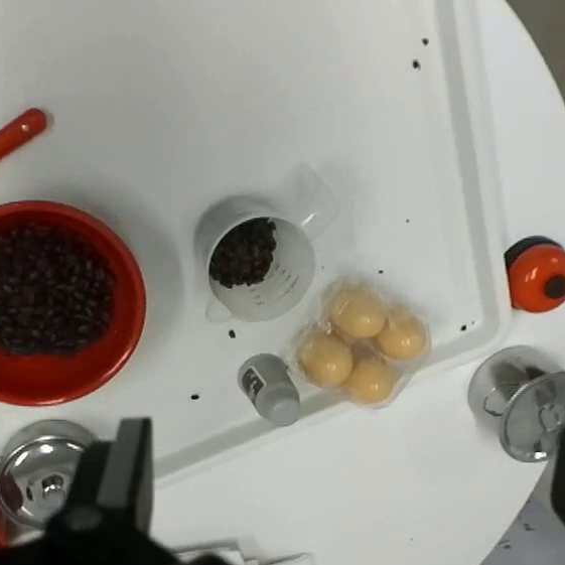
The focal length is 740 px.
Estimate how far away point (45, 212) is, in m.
0.53
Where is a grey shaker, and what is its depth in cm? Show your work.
Pixel: (269, 391)
Edge pixels: (251, 358), (293, 421)
Apparent size = sqrt((293 - 251)^2 + (421 - 358)^2) = 76 px
Real size ≈ 7.1 cm
Distance = focal length * real size / apparent size = 740 * 7.1 / 76 = 69.1 cm
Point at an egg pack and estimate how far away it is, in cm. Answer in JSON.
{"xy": [364, 343], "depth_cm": 67.1}
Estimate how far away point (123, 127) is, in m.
0.56
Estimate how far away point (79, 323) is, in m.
0.61
